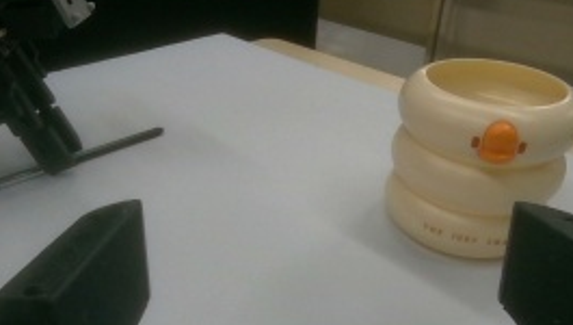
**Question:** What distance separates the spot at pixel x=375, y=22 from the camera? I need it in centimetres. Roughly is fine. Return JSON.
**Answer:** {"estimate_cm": 183}

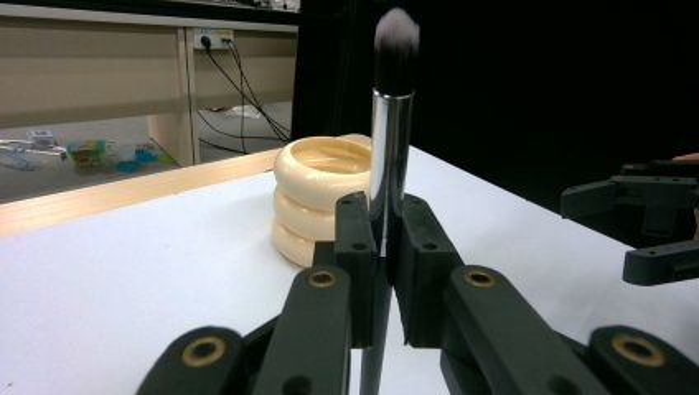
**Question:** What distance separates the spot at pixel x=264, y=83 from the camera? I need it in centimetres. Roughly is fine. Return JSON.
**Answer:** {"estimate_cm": 178}

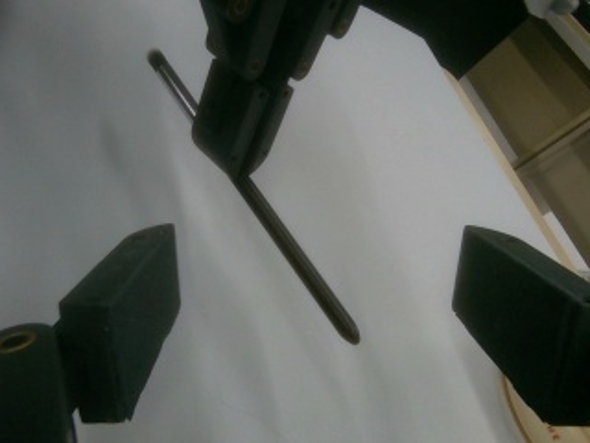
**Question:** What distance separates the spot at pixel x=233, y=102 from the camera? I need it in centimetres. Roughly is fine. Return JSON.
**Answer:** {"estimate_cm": 14}

